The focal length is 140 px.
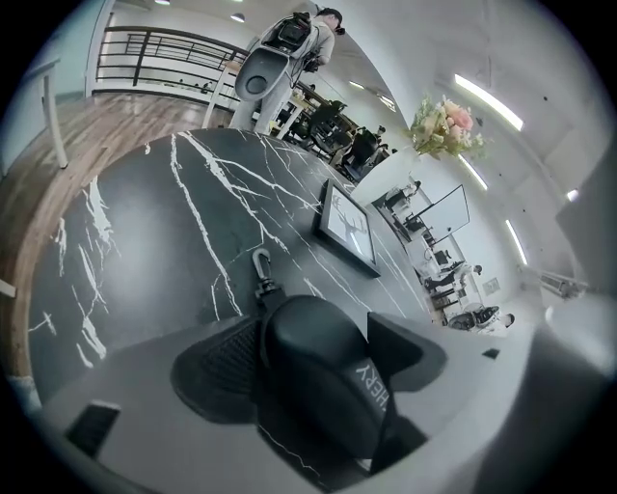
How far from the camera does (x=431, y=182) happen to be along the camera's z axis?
3.768 metres

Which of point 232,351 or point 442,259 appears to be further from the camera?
point 442,259

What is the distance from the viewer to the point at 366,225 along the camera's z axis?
0.343m

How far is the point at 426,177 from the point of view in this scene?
3830 millimetres

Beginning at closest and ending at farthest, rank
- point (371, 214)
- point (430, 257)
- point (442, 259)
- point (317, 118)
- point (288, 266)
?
point (288, 266) → point (371, 214) → point (430, 257) → point (317, 118) → point (442, 259)

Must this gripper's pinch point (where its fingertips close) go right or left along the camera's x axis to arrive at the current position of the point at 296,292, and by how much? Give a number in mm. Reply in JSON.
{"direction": "left", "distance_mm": 23}

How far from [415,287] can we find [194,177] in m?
0.589

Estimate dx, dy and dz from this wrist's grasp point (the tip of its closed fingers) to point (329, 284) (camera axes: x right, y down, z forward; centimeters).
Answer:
(1.5, -0.4, 6.9)

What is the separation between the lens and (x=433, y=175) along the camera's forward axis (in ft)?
12.011

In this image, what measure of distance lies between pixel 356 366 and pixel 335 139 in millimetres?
3017

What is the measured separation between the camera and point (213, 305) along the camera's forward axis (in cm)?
9.3

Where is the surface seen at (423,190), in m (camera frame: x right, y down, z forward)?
(3.798, -1.841, 4.004)

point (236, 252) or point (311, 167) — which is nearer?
point (236, 252)

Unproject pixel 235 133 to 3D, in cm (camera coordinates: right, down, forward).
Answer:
(-14.2, -21.2, 21.8)

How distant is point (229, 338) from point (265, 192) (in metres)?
0.175

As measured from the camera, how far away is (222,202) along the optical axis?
0.459ft

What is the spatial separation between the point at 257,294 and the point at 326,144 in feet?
8.972

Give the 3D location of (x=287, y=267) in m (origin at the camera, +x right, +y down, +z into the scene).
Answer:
(-0.024, 0.024, 0.153)

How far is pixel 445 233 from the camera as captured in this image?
2.385m

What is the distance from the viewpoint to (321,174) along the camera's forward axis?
1.170 ft

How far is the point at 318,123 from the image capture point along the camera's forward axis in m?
1.837

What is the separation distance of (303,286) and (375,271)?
15.6 centimetres

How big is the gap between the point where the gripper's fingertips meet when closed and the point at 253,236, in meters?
0.098

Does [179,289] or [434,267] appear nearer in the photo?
[179,289]

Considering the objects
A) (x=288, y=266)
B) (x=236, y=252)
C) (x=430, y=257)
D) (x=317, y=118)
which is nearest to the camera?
(x=236, y=252)

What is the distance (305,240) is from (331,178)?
0.279m

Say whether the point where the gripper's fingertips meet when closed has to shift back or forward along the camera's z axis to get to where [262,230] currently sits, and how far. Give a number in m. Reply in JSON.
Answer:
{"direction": "forward", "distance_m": 0.047}
